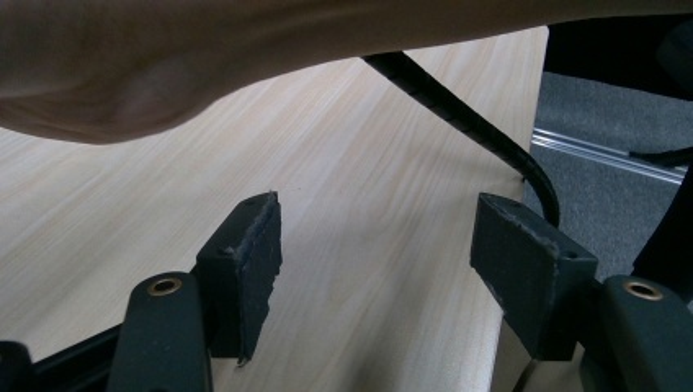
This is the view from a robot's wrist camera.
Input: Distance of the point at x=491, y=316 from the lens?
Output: About 0.155 m.
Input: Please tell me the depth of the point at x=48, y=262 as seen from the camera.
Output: About 0.169 m.
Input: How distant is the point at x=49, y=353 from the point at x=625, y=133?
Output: About 1.580 m.
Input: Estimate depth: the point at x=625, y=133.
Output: About 1.239 m.
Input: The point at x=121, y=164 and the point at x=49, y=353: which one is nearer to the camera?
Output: The point at x=49, y=353.
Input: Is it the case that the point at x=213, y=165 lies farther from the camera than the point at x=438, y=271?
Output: Yep.
